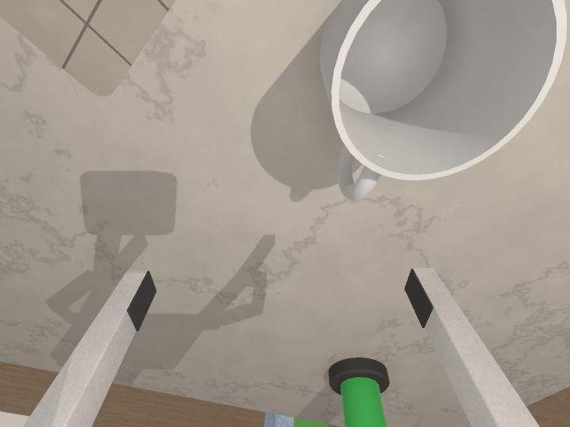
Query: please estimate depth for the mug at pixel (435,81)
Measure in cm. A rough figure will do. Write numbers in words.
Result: Nineteen centimetres.
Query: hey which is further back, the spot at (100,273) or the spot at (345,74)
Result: The spot at (100,273).
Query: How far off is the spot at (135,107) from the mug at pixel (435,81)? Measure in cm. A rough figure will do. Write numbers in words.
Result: Twenty-two centimetres.
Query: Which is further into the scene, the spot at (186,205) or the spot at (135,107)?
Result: The spot at (186,205).
